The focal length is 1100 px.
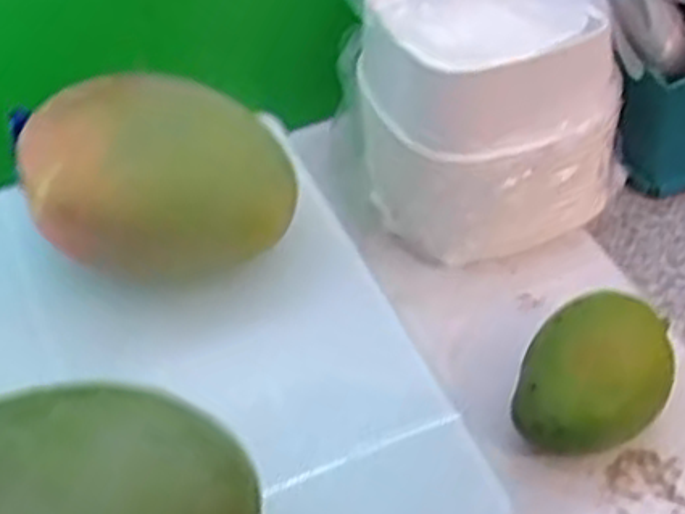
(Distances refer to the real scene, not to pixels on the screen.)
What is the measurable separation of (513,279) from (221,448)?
13.60 inches

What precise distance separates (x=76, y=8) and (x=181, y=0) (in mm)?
110

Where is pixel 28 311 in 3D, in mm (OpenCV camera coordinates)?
(-163, 28, 587)

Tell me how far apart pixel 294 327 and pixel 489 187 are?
0.191 meters

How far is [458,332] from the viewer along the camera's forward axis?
0.721 meters

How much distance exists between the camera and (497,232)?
29.22 inches

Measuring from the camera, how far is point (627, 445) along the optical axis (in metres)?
0.659

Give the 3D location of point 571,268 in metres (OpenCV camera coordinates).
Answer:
(0.167, 0.008, 0.789)

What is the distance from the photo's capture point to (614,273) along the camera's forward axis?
0.794 metres

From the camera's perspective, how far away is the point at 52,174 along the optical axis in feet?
1.859

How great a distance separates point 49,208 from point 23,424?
16.1cm

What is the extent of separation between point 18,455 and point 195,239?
17.8 centimetres

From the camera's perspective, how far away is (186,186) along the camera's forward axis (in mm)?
569

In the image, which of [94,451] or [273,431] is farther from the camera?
[273,431]

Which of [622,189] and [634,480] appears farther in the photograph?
[622,189]

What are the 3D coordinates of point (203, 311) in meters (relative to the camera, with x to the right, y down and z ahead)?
(-0.073, 0.029, 0.590)

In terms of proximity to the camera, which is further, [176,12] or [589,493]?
[176,12]

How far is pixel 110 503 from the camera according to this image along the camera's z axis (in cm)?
42.6

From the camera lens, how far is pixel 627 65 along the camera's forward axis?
28.80 inches

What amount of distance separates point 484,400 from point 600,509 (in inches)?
3.93

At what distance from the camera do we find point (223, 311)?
590 mm

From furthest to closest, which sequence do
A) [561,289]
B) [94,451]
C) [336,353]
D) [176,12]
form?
[176,12] > [561,289] > [336,353] > [94,451]

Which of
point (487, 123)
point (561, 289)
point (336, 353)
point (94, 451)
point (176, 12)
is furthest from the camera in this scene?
point (176, 12)
